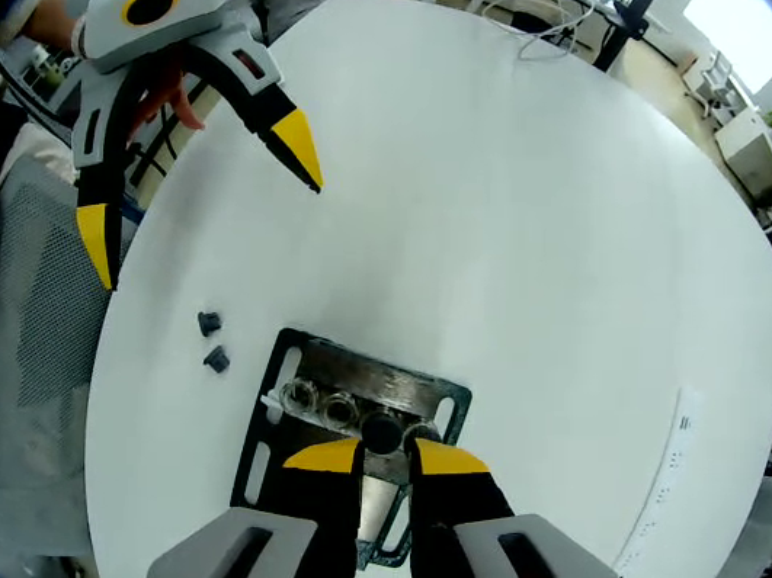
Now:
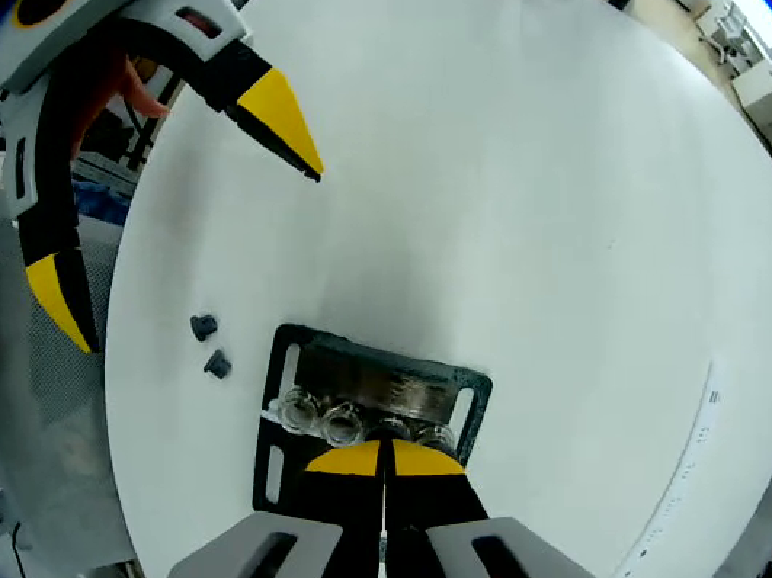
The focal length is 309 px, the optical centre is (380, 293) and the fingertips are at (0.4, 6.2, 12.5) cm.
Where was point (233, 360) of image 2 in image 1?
[232, 357]
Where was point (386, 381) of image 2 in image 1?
[379, 375]
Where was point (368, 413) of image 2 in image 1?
[362, 403]
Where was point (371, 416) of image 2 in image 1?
[365, 406]
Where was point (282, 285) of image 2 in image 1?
[281, 288]
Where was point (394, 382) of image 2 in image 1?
[387, 377]
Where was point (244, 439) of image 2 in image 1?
[232, 432]
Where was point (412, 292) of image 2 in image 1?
[403, 305]
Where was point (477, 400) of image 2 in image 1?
[458, 408]
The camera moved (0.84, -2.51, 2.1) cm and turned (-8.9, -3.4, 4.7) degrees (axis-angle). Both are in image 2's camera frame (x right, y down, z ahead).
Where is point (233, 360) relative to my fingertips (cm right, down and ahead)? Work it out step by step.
Match in image 1: (232, 357)
Lens distortion: large, but it has little effect on this depth
Without the rotation = (232, 357) rotated by (8.9, 3.4, -4.7) degrees = (260, 318)
Parallax in y = 318 − 360 = -42 px
Pixels from centre = 318 − 293 = 25 px
Depth = (focal length × move down − pixels from centre × move ahead) ÷ parallax = (309 × (-2.51) − 25 × 2.1) ÷ (-42) = (-775.59 − 52.5) ÷ (-42) = -828.09 ÷ (-42) = 19.7 cm
Right of the camera ≈ -10.4 cm
Down from the camera ≈ 4.7 cm
From the fingertips = (right, down, depth) − fingertips = (-10.4, 4.7, 19.7) − (0.4, 6.2, 12.5) = (-10.8, -1.5, 7.2) cm
Would closing now pinch that exact spot? no
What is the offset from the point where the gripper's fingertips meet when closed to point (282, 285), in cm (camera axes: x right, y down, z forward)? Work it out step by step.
Match in image 1: (281, 288)
Lens distortion: small
Without the rotation = (281, 288) rotated by (8.9, 3.4, -4.7) degrees = (298, 247)
Parallax in y = 247 − 285 = -38 px
Pixels from centre = 247 − 293 = -46 px
Depth = (focal length × move down − pixels from centre × move ahead) ÷ parallax = (309 × (-2.51) − (-46) × 2.1) ÷ (-38) = (-775.59 − (-96.6)) ÷ (-38) = -678.99 ÷ (-38) = 17.9 cm
Right of the camera = (x − centre x) × depth ÷ focal length = (282 − 380) × 17.9 ÷ 309 = -5.7 cm
Down from the camera = (y − centre y) × depth ÷ focal length = (285 − 293) × 17.9 ÷ 309 = -0.5 cm
From the fingertips = (right, down, depth) − fingertips = (-5.7, -0.5, 17.9) − (0.4, 6.2, 12.5) = (-6.1, -6.7, 5.4) cm
Would closing now pinch that exact spot? no
